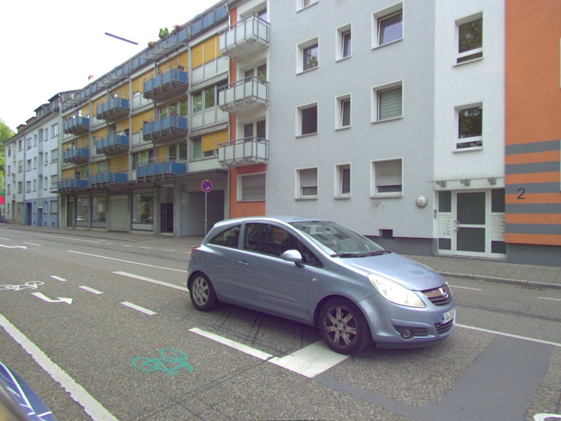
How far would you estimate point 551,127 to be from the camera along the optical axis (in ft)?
30.7

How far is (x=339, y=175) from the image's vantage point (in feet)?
47.2

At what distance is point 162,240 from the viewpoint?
2088 cm

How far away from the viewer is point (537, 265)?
9366 millimetres

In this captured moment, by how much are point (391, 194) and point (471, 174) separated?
266 centimetres

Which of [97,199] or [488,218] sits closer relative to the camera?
[488,218]

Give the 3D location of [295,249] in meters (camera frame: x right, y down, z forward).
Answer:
(0.22, 0.54, 4.93)

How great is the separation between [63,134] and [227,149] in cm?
2987

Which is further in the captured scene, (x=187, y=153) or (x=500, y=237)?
(x=187, y=153)

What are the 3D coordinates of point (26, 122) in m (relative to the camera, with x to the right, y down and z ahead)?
(-37.41, -12.68, 53.07)

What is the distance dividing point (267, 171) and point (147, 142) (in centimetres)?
1278

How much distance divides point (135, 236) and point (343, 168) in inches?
598

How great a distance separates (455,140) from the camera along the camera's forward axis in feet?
36.8

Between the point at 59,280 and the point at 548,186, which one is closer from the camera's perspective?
the point at 59,280

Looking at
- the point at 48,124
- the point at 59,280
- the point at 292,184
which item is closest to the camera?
the point at 59,280

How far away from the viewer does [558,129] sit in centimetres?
923

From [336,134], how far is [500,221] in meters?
6.67

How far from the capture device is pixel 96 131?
32009mm

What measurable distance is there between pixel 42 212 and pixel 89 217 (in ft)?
48.6

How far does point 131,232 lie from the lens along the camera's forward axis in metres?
26.9

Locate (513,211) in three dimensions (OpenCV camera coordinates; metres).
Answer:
(6.77, 0.02, 9.91)

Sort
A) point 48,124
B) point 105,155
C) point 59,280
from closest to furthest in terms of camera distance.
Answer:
point 59,280, point 105,155, point 48,124

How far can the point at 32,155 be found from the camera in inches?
1826
